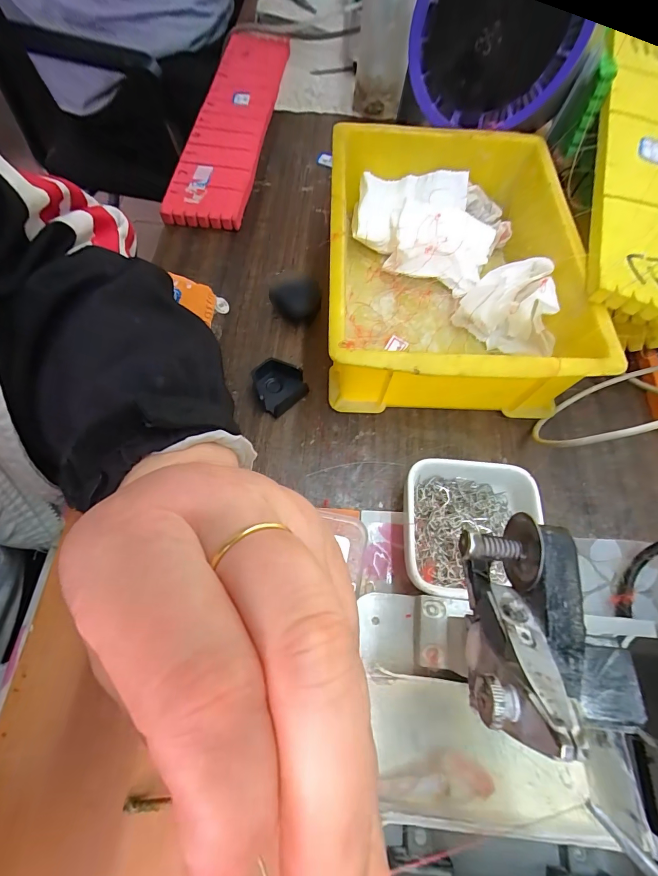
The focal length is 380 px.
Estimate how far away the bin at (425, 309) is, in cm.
30.3
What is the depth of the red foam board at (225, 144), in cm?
41.4
